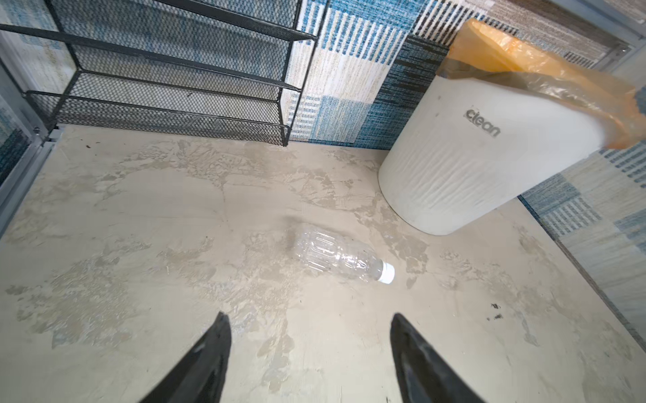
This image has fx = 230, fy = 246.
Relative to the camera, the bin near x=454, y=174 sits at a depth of 0.377 m.
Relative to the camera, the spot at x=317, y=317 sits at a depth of 0.324 m.
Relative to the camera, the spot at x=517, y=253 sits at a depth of 0.536 m.
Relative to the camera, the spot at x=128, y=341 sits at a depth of 0.254 m.
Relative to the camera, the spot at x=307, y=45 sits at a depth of 0.415 m.
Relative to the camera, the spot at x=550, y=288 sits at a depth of 0.501 m.
